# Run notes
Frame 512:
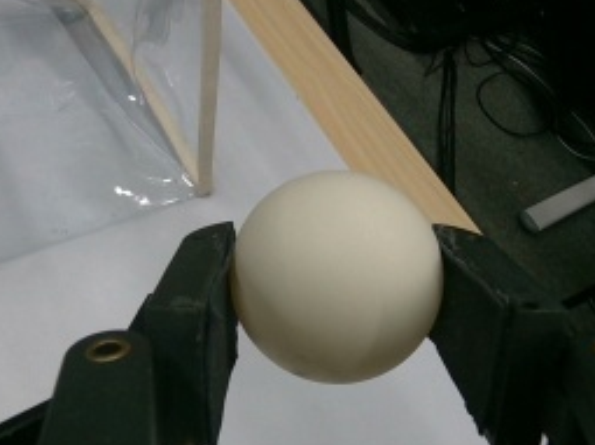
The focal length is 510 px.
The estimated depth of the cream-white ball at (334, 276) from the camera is 8.3cm.
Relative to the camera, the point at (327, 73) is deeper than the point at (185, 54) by 21.1cm.
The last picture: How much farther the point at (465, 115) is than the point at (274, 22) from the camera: 101.6cm.
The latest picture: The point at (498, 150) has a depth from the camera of 149.6cm.
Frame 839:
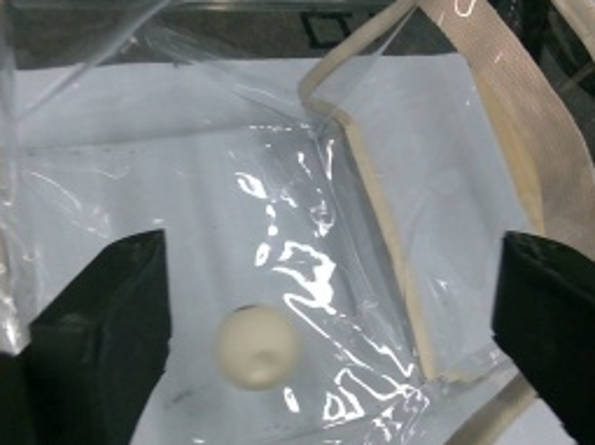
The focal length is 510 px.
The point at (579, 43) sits 23.0cm from the camera.
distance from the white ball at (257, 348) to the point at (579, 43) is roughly 22.9cm
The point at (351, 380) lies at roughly 31.2cm from the camera.
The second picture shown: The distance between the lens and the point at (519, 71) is 26.1cm.
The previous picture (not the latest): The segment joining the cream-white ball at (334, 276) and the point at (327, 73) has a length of 45.2cm.
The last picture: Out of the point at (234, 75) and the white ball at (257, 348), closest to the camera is the white ball at (257, 348).
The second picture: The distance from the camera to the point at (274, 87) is 37.3cm.
